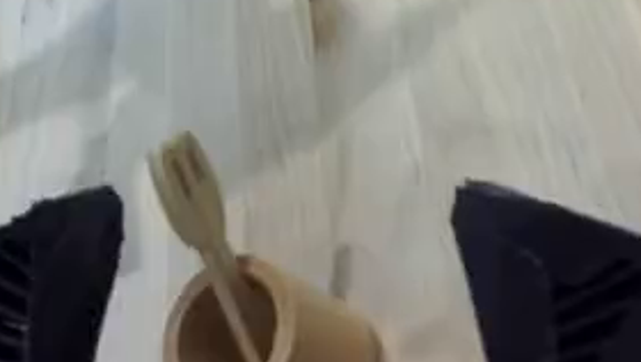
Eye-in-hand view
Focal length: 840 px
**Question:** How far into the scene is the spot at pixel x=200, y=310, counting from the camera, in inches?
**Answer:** 12.2 in

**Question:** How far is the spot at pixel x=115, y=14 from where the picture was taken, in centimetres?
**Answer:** 50.9 cm

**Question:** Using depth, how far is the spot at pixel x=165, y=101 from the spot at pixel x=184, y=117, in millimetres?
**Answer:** 20 mm

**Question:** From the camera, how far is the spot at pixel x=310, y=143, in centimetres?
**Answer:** 38.2 cm

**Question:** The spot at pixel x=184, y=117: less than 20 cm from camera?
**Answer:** no

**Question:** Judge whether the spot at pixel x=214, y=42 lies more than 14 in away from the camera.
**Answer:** yes

